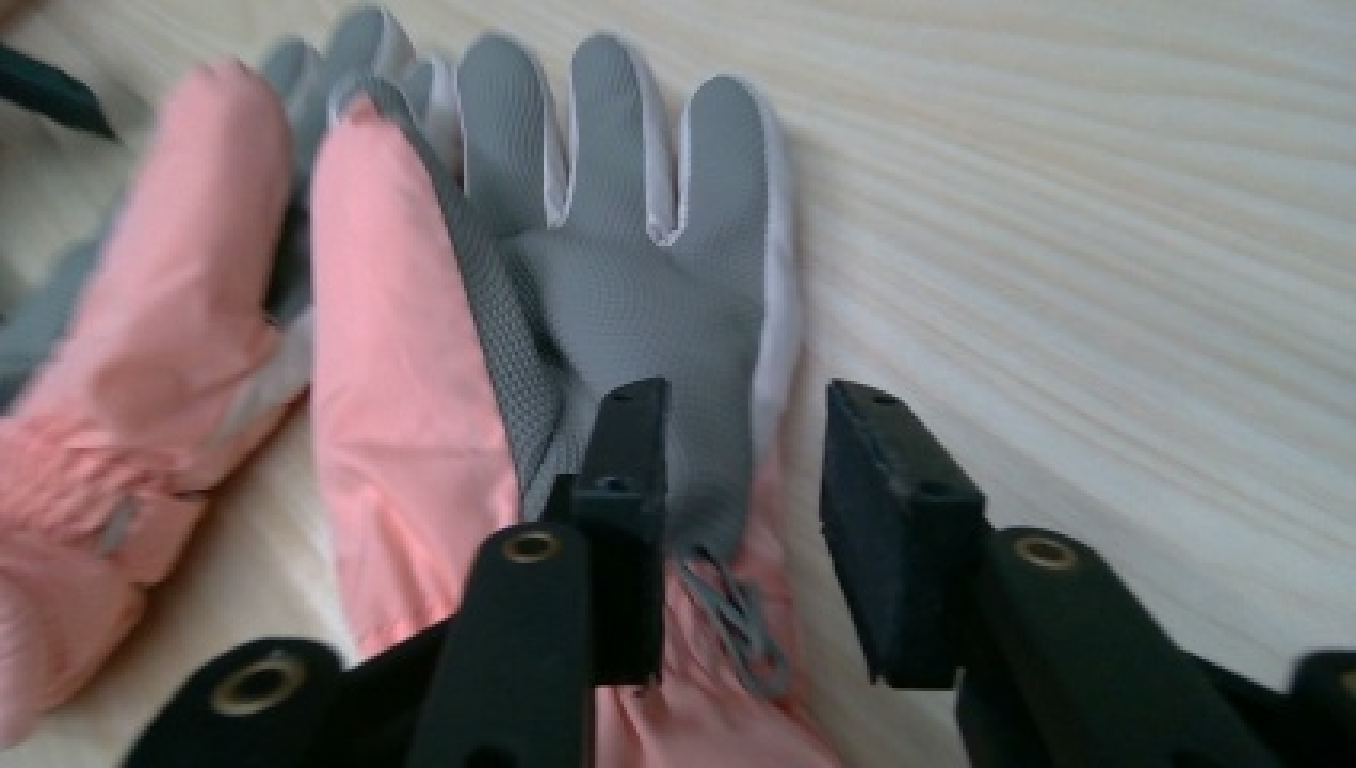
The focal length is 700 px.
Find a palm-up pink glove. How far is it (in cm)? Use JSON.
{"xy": [535, 289], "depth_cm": 17.2}
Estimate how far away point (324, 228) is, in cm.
15.8
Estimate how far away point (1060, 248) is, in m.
0.164
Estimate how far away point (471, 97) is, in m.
0.204
